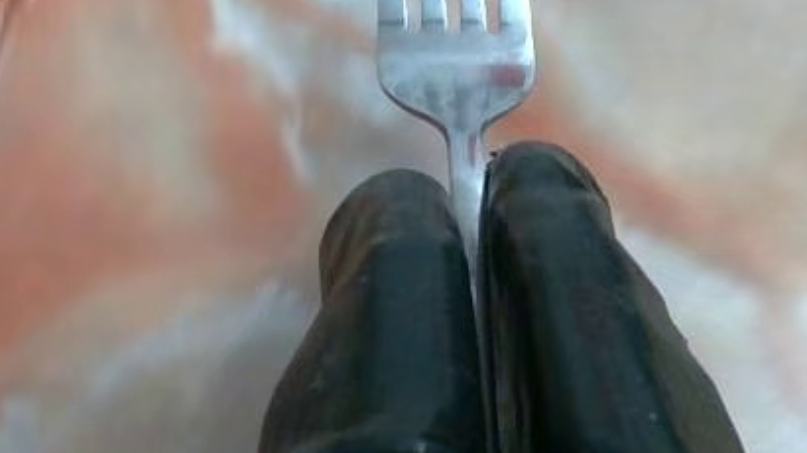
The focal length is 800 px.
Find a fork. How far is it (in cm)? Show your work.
Position in the image: (459, 77)
Edge pixels: (376, 48), (532, 48)
Apparent span = 532 - 376 = 156 px
Actual span ≈ 2.5 cm
Depth = focal length · actual span / apparent span = 800 · 2.5 / 156 = 12.8 cm
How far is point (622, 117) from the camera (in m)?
0.159
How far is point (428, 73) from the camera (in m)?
0.124
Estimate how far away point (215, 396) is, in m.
0.122
